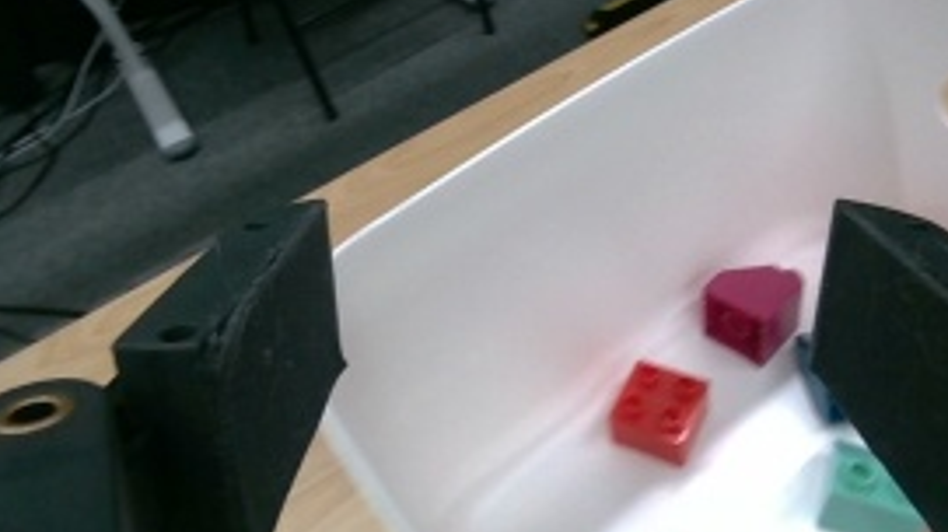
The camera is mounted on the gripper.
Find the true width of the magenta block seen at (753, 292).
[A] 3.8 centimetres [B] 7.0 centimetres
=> [A] 3.8 centimetres
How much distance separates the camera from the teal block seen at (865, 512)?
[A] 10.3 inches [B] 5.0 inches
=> [A] 10.3 inches
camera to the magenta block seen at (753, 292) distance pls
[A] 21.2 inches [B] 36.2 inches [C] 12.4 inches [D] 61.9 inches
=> [C] 12.4 inches
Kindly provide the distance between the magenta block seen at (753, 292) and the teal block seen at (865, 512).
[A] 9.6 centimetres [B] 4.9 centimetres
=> [A] 9.6 centimetres
